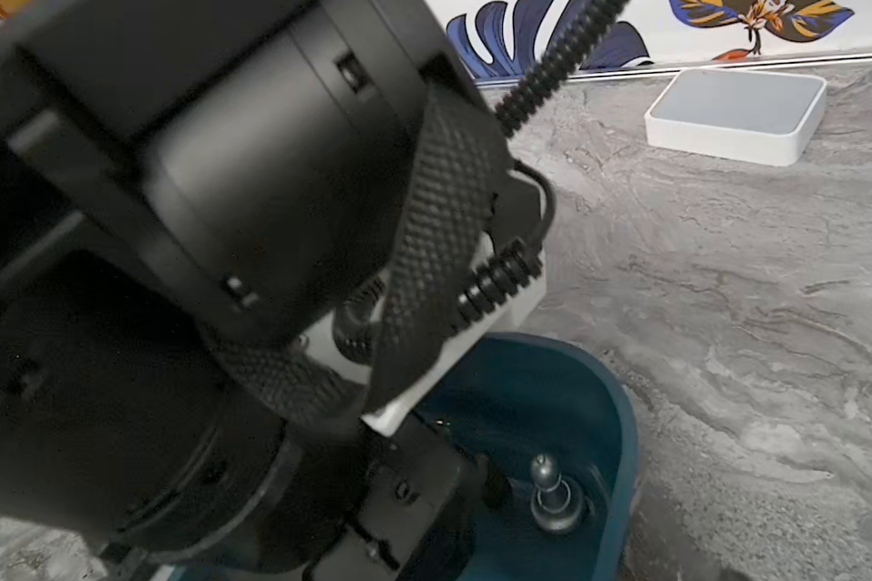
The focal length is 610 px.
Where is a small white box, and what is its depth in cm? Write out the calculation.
Location: (724, 112)
Endpoints: (648, 108), (817, 122)
Size in pixels = √((817 − 648)² + (122 − 108)²) = 170 px
Physical size ≈ 11.0 cm
Distance = focal length × physical size / size in pixels = 610 × 11.0 / 170 = 39.5 cm
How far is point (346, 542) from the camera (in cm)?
17.1
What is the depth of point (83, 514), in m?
0.124
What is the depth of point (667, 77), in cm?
52.1
